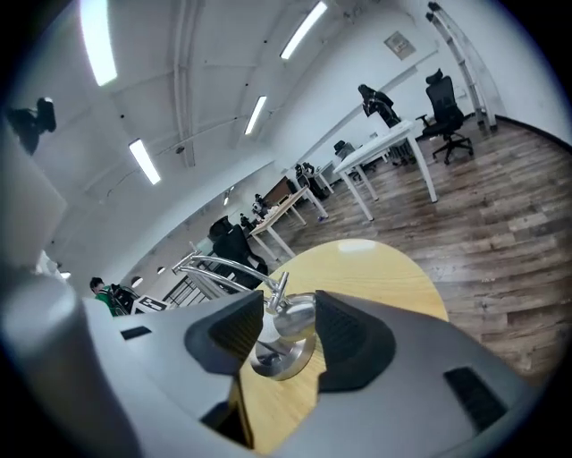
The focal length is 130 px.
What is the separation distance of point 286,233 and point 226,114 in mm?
3698

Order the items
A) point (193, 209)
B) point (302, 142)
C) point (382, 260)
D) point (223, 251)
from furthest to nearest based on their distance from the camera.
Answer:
point (302, 142)
point (193, 209)
point (223, 251)
point (382, 260)

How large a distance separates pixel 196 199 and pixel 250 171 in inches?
82.70

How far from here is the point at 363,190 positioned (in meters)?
2.44

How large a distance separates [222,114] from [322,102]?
8.847 ft

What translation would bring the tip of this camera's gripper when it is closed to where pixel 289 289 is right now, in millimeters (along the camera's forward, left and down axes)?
(279, -14, 141)

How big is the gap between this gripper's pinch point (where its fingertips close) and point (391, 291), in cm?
20.0

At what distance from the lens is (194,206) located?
11.796 ft

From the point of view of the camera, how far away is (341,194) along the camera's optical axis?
312.0 cm

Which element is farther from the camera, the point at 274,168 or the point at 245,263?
the point at 274,168

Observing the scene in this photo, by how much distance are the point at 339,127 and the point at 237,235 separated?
387.3 centimetres

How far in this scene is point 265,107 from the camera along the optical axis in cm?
330.3

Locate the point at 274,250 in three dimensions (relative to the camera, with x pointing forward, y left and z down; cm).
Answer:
(322.7, 29.1, 61.8)

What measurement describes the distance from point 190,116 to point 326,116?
3411mm

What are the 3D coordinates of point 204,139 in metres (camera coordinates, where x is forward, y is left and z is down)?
(3.147, 2.378, -2.463)

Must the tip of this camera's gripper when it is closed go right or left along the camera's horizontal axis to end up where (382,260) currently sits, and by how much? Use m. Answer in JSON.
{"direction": "right", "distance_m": 0.204}

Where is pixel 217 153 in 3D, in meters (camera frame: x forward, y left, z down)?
(4.053, 2.396, -2.498)

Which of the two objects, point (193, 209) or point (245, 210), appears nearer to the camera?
point (193, 209)

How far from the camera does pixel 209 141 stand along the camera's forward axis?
3.37 metres

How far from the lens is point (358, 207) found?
2043 mm

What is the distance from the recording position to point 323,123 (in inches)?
130.29

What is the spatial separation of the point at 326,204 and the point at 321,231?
1270mm

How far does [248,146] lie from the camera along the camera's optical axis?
15.236 ft

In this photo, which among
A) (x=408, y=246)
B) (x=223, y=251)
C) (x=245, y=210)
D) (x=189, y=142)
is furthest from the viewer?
(x=245, y=210)

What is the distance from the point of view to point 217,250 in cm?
122.5

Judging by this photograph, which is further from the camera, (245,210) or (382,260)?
(245,210)

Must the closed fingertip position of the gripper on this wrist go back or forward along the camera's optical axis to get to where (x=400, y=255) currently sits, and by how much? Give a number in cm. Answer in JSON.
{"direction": "forward", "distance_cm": 10.6}
